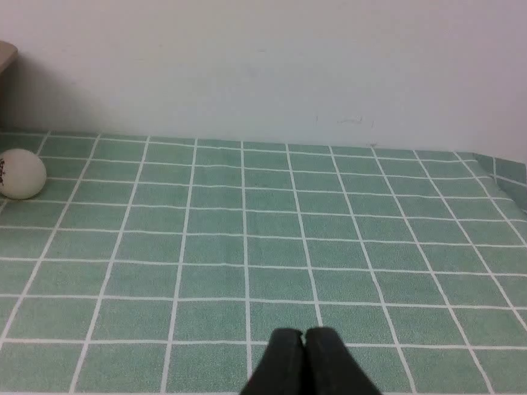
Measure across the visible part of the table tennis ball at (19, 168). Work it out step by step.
Physical size ≈ 4.1 cm
Edge pixels: (19, 148), (19, 199)
Size in pixels = 199 − 148 = 51 px
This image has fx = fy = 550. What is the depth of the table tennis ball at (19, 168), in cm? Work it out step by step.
Depth = focal length × physical size / size in pixels = 550 × 4.1 / 51 = 44.2 cm
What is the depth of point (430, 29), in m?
0.55
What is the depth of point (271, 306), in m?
0.37
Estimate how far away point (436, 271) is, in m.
0.43
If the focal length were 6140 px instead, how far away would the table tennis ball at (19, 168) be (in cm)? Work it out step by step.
Depth = focal length × physical size / size in pixels = 6140 × 4.1 / 51 = 493.6 cm
